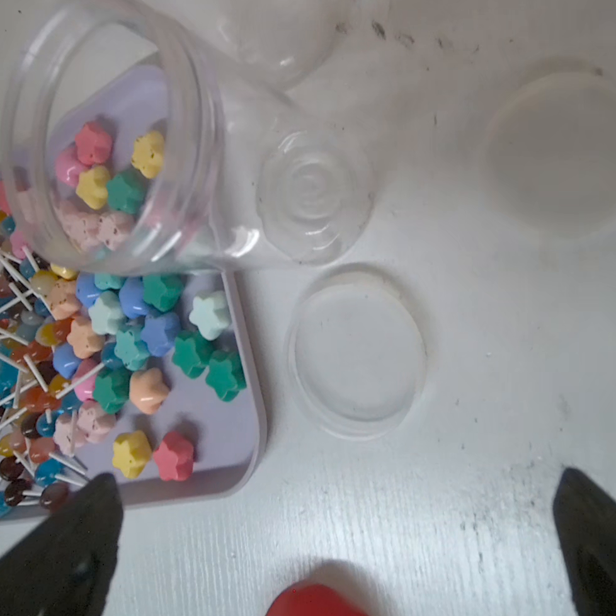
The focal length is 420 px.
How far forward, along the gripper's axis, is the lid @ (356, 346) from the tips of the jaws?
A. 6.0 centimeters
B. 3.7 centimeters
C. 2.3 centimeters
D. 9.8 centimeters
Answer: D
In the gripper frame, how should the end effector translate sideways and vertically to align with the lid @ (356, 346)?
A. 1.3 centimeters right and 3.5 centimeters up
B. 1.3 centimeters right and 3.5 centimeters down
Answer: B
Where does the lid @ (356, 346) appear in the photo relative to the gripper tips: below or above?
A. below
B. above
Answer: B
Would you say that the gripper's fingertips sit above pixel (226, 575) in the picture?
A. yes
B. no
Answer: A
